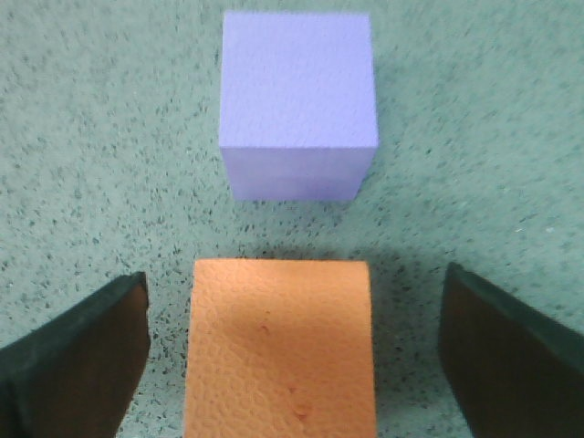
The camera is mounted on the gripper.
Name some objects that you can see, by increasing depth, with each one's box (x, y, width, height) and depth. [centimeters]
orange block: [184, 259, 192, 179], 14.3 cm
purple block: [219, 12, 159, 189], 17.1 cm

